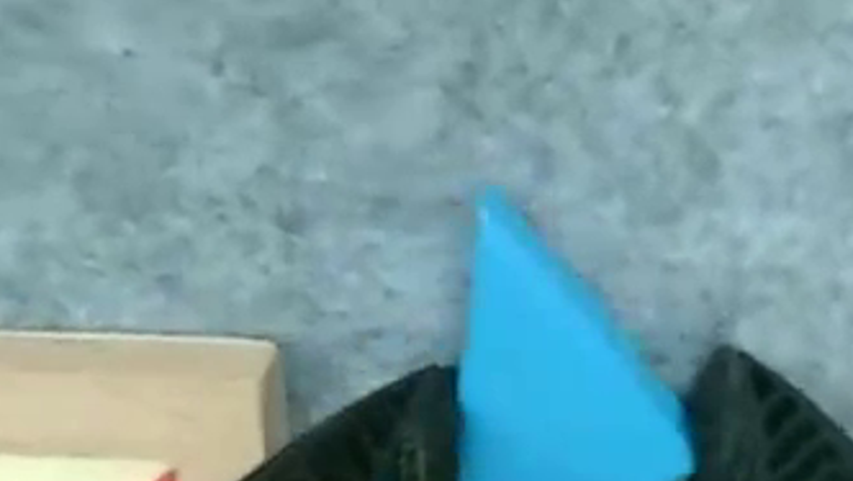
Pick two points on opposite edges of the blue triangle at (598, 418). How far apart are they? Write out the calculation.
True size ~ 2.2 cm
Endpoints: (458, 402), (686, 428)
Apparent size = sqrt((686 - 458)**2 + (428 - 402)**2) = 229 px
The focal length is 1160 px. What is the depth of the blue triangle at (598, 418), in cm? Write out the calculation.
Depth = focal length * true size / apparent size = 1160 * 2.2 / 229 = 11.1 cm
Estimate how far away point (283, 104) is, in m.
0.105
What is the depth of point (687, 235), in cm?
10.9
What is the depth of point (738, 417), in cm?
10.6
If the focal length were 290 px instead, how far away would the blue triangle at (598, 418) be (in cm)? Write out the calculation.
Depth = focal length * true size / apparent size = 290 * 2.2 / 229 = 2.8 cm
